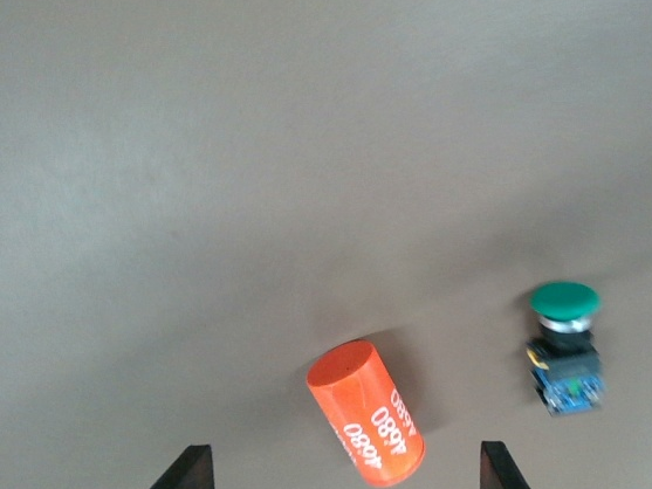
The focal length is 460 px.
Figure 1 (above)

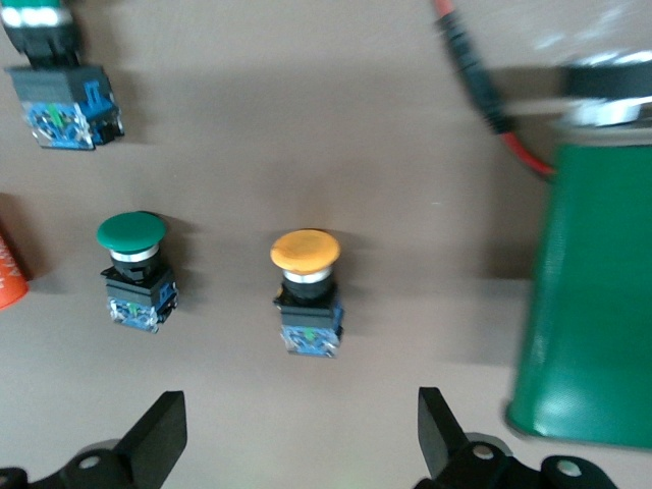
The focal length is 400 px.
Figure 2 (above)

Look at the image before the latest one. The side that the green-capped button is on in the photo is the right.
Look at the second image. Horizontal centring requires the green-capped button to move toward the right.
